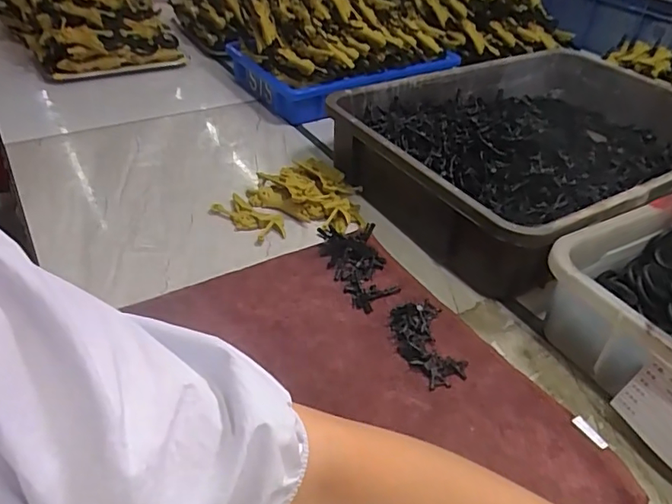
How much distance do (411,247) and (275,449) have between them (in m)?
0.438

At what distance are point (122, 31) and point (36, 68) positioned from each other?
0.159 meters

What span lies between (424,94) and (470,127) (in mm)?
113

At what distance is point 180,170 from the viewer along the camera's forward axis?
2.350ft

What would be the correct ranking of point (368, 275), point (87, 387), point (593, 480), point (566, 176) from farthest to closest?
point (566, 176) → point (368, 275) → point (593, 480) → point (87, 387)

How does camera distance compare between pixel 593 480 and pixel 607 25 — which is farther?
pixel 607 25

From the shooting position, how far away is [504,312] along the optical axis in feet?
1.819

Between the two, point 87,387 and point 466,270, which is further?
point 466,270

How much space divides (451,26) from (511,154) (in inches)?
19.18

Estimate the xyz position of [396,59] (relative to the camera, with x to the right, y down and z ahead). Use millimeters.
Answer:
(100, -323, 887)

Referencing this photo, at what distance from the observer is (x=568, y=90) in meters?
0.910

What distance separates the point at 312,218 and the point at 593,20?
89.5 centimetres

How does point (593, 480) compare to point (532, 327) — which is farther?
point (532, 327)

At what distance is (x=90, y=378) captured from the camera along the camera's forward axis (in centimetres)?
17.4

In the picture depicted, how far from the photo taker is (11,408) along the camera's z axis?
158 mm

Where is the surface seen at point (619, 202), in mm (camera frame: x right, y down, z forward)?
(283, -50, 539)

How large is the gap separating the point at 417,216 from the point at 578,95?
1.538ft

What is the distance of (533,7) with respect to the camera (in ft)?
3.449

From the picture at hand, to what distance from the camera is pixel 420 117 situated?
70.9 centimetres

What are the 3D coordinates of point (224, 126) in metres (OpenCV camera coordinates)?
(-0.178, -0.202, 0.849)

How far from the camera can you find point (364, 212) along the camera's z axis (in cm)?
67.5

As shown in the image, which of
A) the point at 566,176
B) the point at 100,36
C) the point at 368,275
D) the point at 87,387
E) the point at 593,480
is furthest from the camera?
the point at 100,36

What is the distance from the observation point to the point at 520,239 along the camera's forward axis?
0.489 meters
